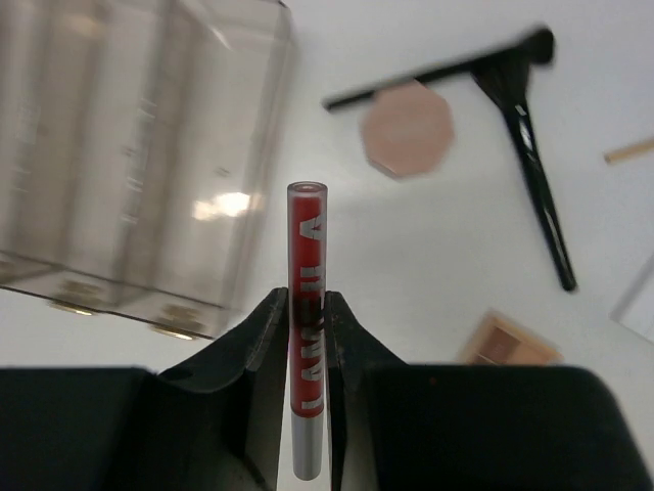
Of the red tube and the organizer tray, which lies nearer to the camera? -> the red tube
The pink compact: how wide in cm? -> 6.0 centimetres
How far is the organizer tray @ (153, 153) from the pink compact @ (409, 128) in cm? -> 19.1 centimetres
